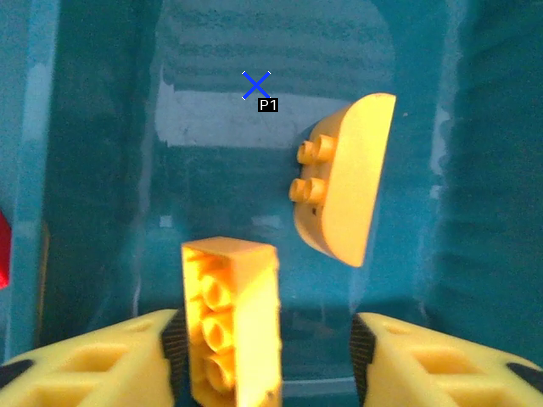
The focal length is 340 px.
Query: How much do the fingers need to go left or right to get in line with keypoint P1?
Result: 6 mm to the left.
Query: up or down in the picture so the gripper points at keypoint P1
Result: Up.
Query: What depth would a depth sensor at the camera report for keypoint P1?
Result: Around 144 mm.
